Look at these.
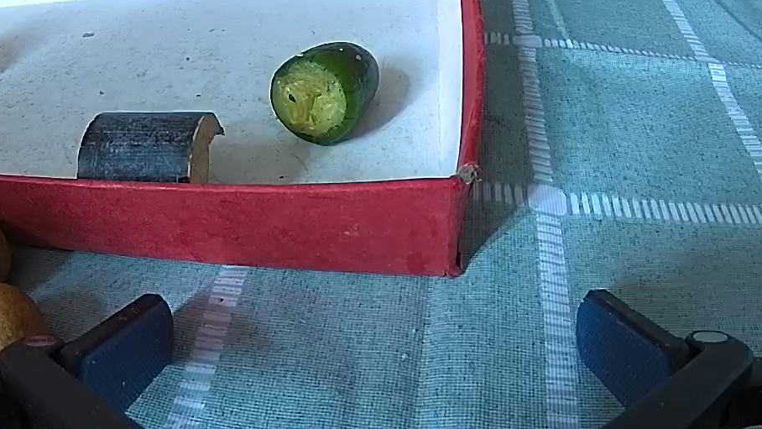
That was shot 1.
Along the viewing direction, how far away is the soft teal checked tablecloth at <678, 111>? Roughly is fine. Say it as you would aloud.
Twenty-three centimetres
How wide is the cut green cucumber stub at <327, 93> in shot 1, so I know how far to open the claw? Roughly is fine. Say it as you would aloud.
Three centimetres
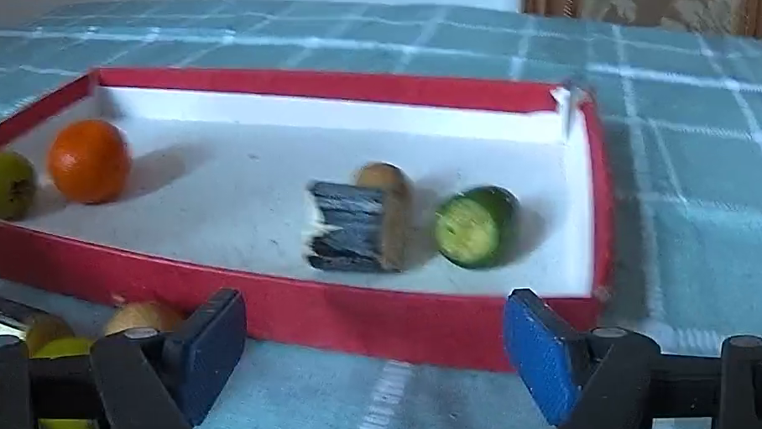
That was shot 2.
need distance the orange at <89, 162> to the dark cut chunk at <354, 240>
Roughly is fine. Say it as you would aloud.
Fourteen centimetres
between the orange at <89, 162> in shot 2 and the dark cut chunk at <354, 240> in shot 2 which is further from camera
The orange
